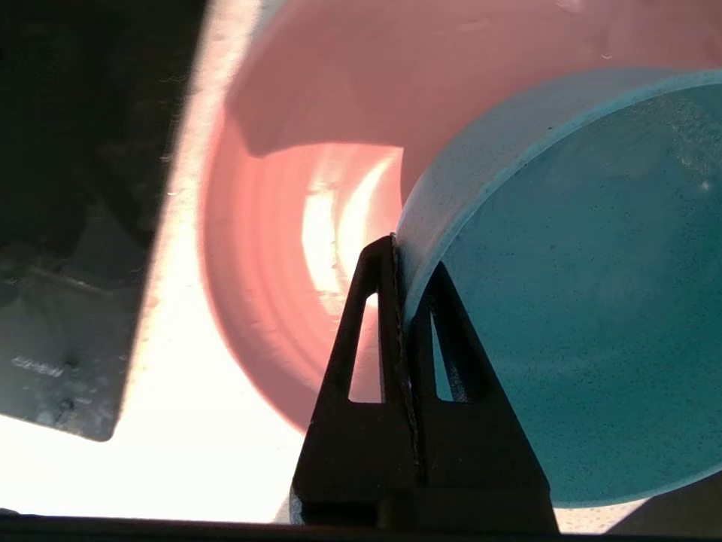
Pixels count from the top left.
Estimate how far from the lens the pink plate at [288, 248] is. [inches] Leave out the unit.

7.1

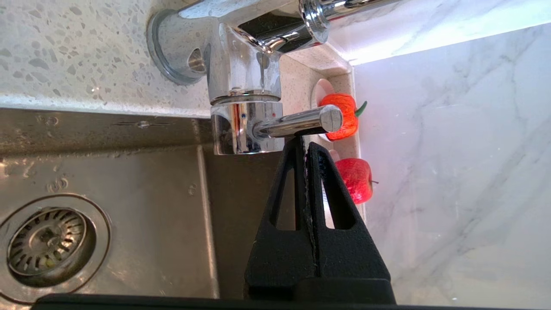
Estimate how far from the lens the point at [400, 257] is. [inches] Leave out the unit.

19.9

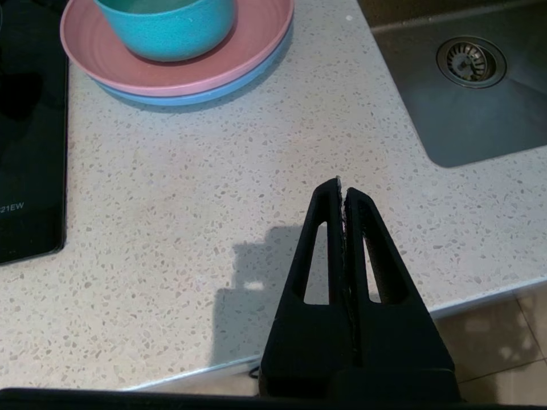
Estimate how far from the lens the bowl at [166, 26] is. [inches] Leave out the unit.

11.2

